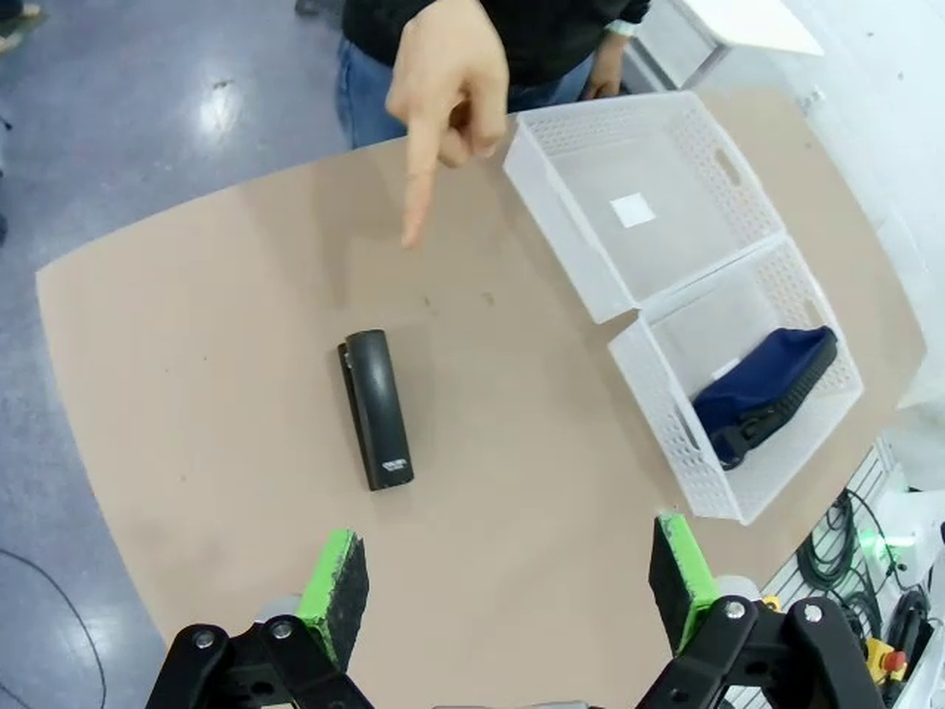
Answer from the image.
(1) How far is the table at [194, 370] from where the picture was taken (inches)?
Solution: about 14.6 inches
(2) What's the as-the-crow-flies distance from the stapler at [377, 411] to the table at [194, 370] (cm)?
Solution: about 15.2 centimeters
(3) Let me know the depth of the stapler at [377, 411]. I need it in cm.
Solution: about 36.4 centimeters
